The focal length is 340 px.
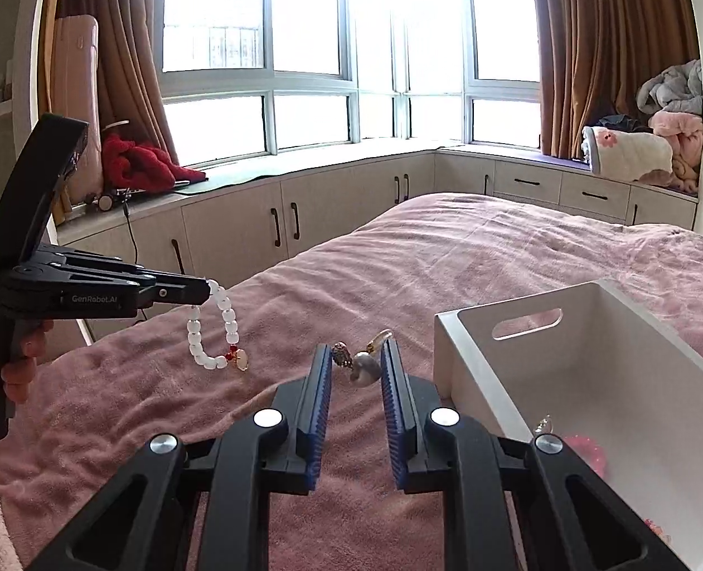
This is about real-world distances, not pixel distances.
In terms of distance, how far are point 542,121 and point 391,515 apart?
85.76 inches

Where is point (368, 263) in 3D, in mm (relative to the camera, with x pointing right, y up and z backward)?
(28, 35, -546)

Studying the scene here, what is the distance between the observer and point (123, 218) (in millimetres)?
713

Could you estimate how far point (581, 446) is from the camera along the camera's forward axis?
0.218 meters

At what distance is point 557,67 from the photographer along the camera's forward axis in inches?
55.69

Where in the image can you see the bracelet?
(216, 333)

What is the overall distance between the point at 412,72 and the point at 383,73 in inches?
9.17

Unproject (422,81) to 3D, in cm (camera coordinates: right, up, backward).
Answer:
(53.5, 152.9, -221.0)

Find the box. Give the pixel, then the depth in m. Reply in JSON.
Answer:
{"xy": [636, 395], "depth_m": 0.213}

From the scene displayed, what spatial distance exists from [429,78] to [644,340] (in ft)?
8.345

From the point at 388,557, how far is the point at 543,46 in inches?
91.03

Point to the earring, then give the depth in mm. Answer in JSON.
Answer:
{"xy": [365, 368], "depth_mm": 117}

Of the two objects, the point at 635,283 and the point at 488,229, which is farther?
the point at 488,229

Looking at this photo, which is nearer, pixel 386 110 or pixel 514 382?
pixel 514 382

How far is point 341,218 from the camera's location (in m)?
1.332

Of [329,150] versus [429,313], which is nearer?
[429,313]

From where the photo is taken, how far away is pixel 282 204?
3.597 feet

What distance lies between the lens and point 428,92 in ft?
7.196

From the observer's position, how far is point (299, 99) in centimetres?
175.7

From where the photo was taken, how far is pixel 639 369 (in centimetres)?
21.2
